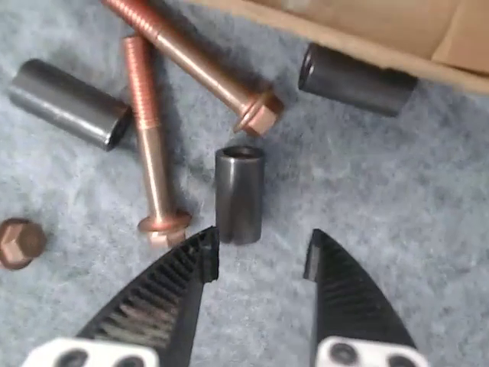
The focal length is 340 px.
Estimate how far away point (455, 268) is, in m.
0.152
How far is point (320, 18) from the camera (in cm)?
11.6
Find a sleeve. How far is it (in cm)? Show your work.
Location: (238, 195)
Edges: (239, 145), (239, 244)
Apparent span = 244 - 145 = 99 px
Real span ~ 3.7 cm
Depth = focal length * real span / apparent span = 340 * 3.7 / 99 = 12.7 cm
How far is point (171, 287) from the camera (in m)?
0.097
